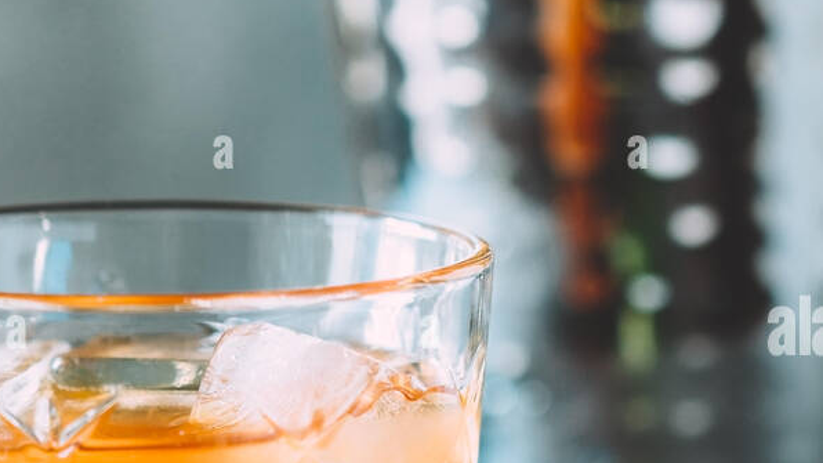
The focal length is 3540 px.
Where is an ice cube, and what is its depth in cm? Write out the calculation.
Pixel: (285, 380)
Edge pixels: (199, 384), (385, 379)
Span in pixels = √((385 - 199)² + (384 - 379)²) = 186 px
Physical span ≈ 2.3 cm
Distance = focal length · physical span / span in pixels = 3540 · 2.3 / 186 = 43.8 cm
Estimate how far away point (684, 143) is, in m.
0.559
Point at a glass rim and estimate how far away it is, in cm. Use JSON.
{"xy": [194, 301], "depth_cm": 42.2}
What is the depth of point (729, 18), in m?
0.552
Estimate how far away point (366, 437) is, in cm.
44.3
